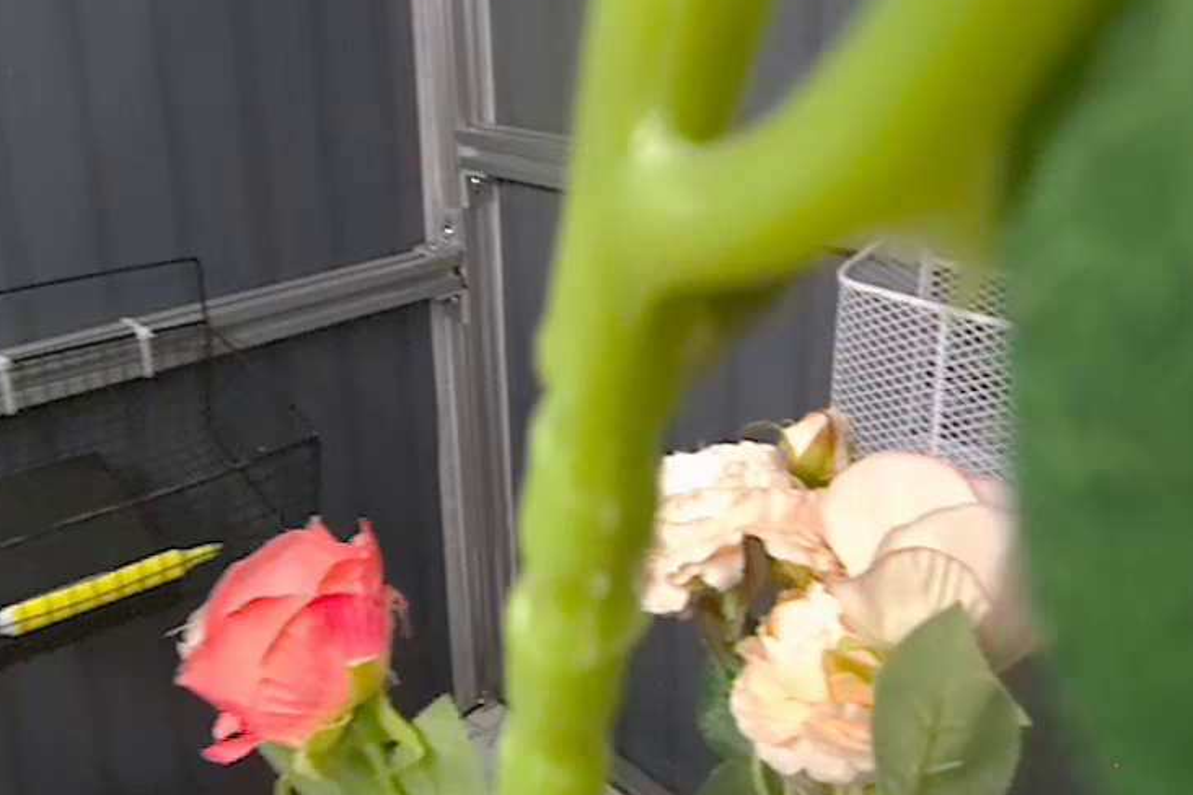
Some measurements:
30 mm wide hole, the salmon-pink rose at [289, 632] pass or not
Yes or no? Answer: no
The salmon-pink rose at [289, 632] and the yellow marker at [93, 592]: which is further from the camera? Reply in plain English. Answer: The yellow marker is further away.
